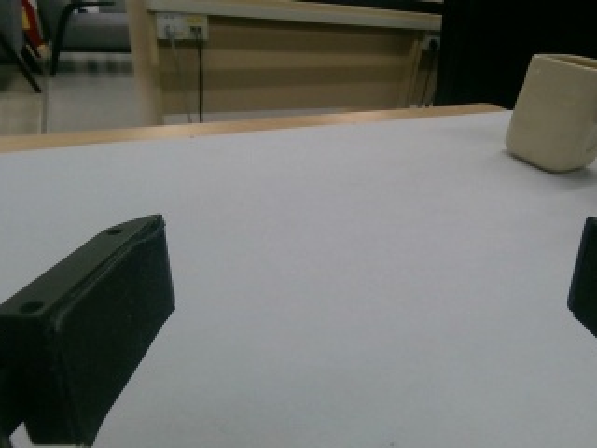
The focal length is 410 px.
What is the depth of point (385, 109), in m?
1.93
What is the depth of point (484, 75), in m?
1.40
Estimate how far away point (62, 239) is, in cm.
24.5
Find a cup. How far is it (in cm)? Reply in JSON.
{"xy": [577, 86], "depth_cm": 38.6}
